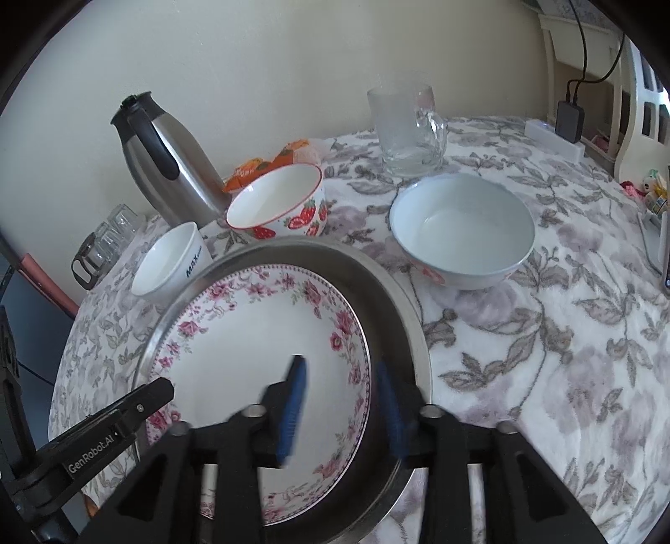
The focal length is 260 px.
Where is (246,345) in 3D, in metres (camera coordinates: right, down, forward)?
(-0.073, 0.039, 0.191)

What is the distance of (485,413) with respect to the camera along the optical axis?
5.45 inches

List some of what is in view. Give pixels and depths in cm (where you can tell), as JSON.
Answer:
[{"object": "power strip", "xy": [544, 134]}, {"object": "strawberry bowl", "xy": [281, 205]}, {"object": "steel thermos jug", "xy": [163, 163], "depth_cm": 24.7}, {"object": "glass mug", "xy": [406, 130]}, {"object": "round steel pan", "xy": [402, 318], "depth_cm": 13.0}, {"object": "round white bowl", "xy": [461, 230], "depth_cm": 20.0}]

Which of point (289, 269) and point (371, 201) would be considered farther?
point (371, 201)

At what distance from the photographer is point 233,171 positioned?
53.0 centimetres

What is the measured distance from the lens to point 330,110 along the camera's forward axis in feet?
1.419

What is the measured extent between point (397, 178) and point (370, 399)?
0.282 m

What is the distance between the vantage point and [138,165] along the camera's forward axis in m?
0.271

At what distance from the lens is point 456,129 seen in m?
0.357

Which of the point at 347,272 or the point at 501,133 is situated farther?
the point at 501,133

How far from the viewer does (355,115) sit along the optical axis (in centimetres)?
44.1

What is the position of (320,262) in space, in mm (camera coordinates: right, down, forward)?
(-13, -23, 178)

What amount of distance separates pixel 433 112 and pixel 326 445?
12.39 inches

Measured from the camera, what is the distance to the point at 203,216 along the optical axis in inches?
14.62

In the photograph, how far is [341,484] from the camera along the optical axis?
0.095 m

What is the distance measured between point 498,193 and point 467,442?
0.658 feet

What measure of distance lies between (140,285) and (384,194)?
33.1 centimetres

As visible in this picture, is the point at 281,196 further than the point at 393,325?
Yes
